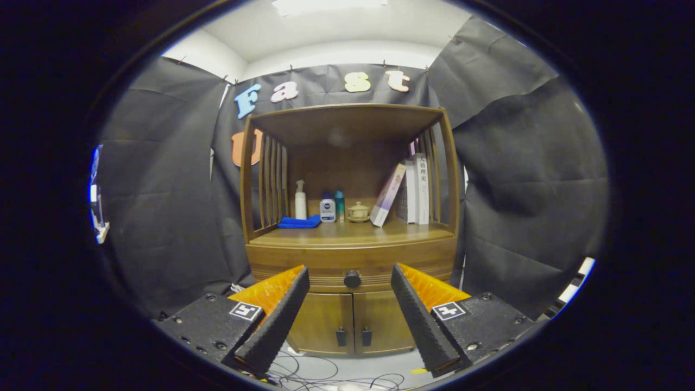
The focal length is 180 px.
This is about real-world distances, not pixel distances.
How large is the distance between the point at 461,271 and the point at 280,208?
1188mm

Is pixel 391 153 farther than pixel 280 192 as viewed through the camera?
Yes

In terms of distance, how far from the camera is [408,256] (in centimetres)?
37.3

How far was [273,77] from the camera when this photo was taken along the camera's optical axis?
0.982m

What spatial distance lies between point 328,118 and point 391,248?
0.429 meters

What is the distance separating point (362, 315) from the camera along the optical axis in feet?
1.227

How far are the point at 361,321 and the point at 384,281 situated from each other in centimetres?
18.4

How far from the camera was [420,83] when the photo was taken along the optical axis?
0.982 metres

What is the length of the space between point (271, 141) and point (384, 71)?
120.6 centimetres

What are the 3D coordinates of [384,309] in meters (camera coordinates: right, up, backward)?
(0.086, -0.347, -0.373)

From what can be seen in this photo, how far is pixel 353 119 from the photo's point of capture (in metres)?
0.463

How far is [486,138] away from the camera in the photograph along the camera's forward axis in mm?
674

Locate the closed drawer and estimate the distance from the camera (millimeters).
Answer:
[352,264], 373 millimeters

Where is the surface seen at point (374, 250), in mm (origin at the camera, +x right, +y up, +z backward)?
(50, -135, -374)

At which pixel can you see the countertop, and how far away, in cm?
[353, 232], 49.6 cm

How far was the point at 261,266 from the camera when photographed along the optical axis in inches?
14.49

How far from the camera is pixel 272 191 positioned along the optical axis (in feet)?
1.868

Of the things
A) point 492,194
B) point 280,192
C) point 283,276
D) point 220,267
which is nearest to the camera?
point 283,276

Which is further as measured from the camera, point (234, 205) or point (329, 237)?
point (234, 205)
